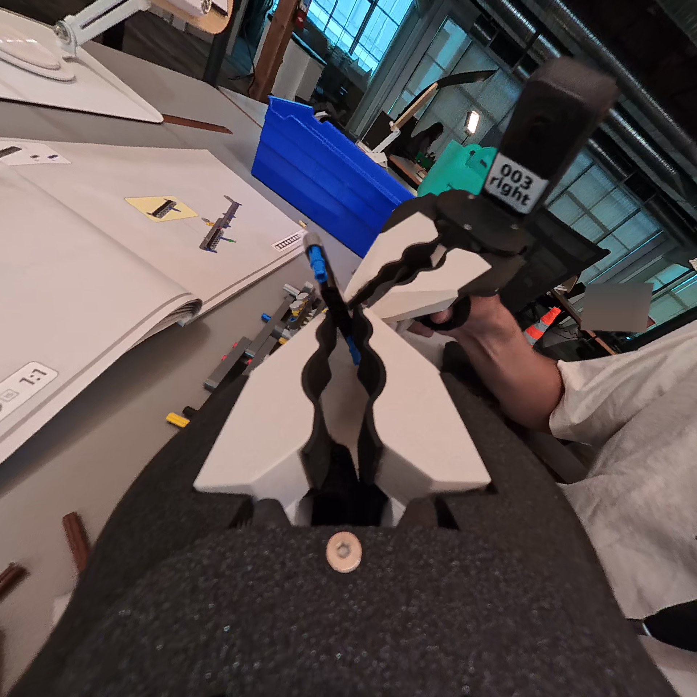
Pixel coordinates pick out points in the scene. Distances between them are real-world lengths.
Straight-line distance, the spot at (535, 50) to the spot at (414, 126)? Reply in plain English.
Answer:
The real-world distance between the spot at (535, 50) and the spot at (414, 126) is approximately 240.2 centimeters.
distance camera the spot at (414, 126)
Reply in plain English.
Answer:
Relative to the camera, the spot at (414, 126) sits at a depth of 391.8 centimeters.
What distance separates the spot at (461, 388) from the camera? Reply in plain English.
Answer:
The z-distance from the camera to the spot at (461, 388) is 9.0 centimeters.
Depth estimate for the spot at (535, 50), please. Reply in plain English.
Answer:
The spot at (535, 50) appears at a camera distance of 432.2 centimeters.
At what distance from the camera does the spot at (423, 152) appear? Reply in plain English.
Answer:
In this image, the depth of the spot at (423, 152) is roughly 369.9 centimeters.
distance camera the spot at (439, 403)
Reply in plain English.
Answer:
Relative to the camera, the spot at (439, 403) sits at a depth of 8.5 centimeters.
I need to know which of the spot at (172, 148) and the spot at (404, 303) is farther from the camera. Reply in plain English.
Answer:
Given the spot at (172, 148) and the spot at (404, 303), the farther one from the lens is the spot at (172, 148).
